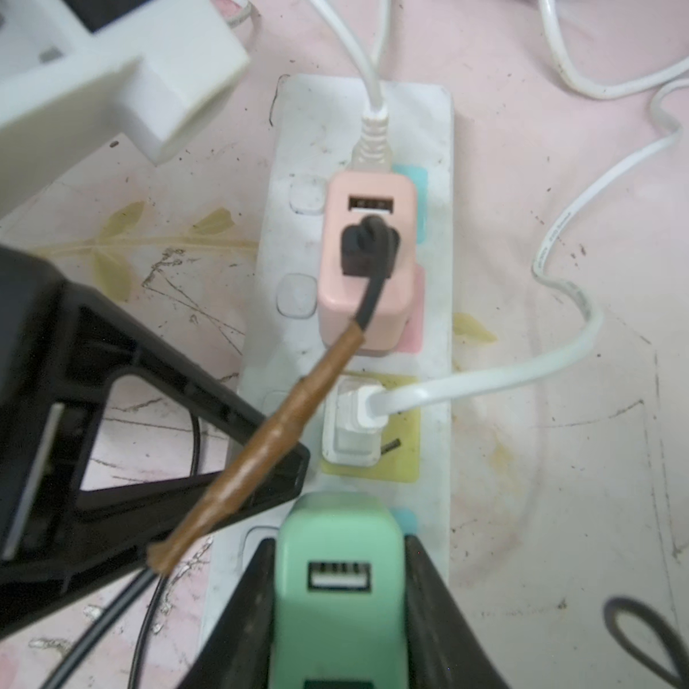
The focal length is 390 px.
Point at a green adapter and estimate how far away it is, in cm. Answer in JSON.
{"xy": [341, 647], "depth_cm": 7.4}
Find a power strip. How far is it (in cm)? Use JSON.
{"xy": [318, 108], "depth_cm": 17.2}
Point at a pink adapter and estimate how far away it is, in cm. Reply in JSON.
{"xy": [360, 192], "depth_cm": 11.2}
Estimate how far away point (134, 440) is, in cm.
16.3
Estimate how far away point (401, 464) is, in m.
0.135
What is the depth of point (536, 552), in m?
0.153
